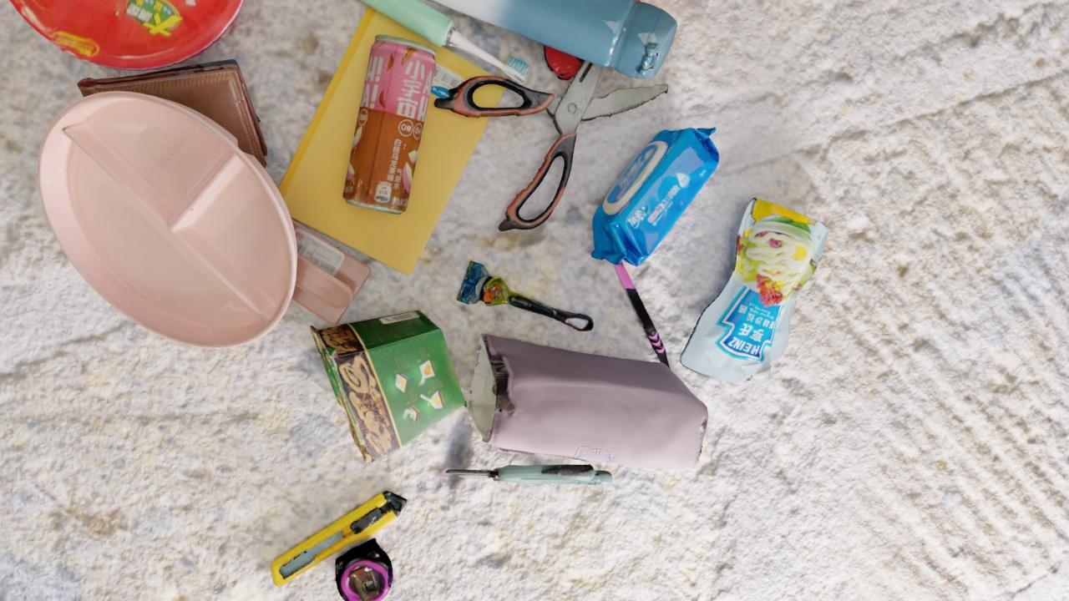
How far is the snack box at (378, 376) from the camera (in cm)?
70.6
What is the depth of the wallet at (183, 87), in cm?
64.3
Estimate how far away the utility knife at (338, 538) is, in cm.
76.8
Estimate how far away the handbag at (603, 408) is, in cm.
72.6
